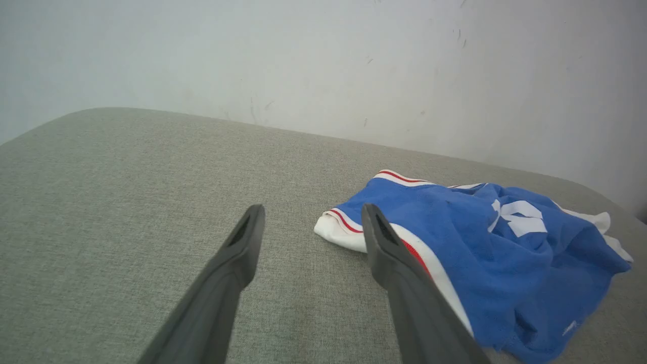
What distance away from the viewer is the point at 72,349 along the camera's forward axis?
13.7cm

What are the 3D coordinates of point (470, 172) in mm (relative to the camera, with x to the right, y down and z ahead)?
(250, -6, 415)

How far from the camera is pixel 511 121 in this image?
1.943 ft

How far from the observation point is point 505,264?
0.166 m

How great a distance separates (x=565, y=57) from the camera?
0.509 m

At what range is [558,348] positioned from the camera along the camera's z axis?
6.83 inches

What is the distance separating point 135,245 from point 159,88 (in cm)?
48.3

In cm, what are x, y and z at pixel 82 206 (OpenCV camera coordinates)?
(-21.4, 2.6, 21.6)

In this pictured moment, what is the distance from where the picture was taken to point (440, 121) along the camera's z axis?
1.950 feet

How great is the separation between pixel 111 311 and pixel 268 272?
10.3cm

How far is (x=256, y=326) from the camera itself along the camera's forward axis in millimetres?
164

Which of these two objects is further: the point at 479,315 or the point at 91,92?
the point at 91,92

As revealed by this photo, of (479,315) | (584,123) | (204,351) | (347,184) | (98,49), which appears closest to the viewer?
(204,351)

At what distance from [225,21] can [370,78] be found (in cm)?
31.1

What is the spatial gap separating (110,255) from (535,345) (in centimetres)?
31.9

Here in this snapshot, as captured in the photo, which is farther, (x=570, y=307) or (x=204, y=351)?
(x=570, y=307)

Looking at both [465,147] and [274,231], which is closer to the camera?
[274,231]

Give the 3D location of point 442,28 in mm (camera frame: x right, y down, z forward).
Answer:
(238, -293, 484)

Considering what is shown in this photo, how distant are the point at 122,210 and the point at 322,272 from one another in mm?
185

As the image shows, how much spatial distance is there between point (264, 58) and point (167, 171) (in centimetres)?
34.4

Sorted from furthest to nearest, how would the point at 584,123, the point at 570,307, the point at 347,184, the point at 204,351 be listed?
the point at 584,123, the point at 347,184, the point at 570,307, the point at 204,351

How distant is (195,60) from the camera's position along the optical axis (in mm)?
515

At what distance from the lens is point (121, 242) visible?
0.633 feet
